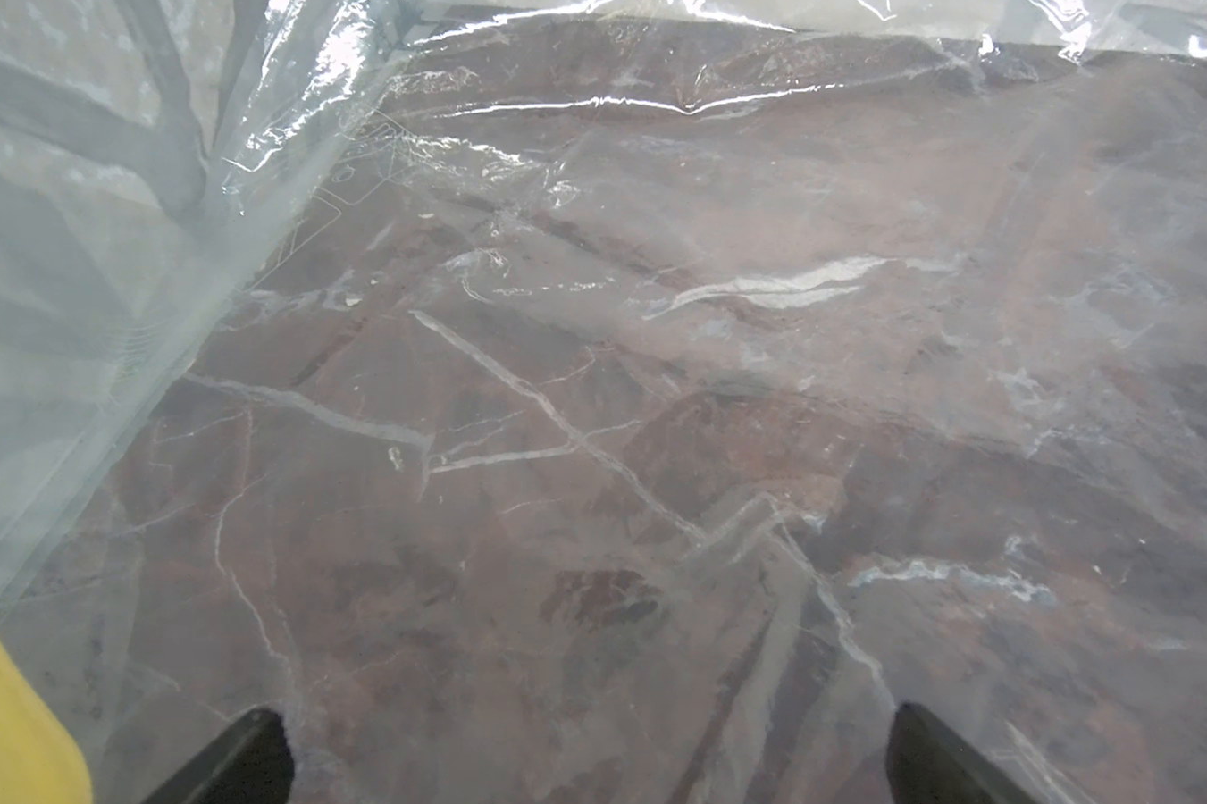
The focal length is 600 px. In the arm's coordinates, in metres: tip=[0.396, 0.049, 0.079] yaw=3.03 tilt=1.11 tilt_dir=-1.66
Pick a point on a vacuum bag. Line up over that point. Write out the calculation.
Vacuum bag: pixel (663, 423)
Going straight down, the gripper lands at: (606, 785)
Gap right in the picture ≈ 0.021 m
Gap up in the picture ≈ 0.098 m
Picture right, in the arm's axes = (cos(yaw), sin(yaw)) = (cos(3.03), sin(3.03)) = (-0.994, 0.111)
Picture up, in the arm's axes = (-sin(yaw), cos(yaw)) = (-0.111, -0.994)
Move = gap right × picture right + gap up × picture up = 0.021 × (-0.994, 0.111) + 0.098 × (-0.111, -0.994) = (-0.032, -0.095) m
Goal = tip + move = (0.396, 0.049) + (-0.032, -0.095) = (0.364, -0.046) m
Distance to move = √((-0.032)² + (-0.095)²) = 0.100 m
Lined up already (within 0.02 m)? 0.100 ≥ 0.02, so no
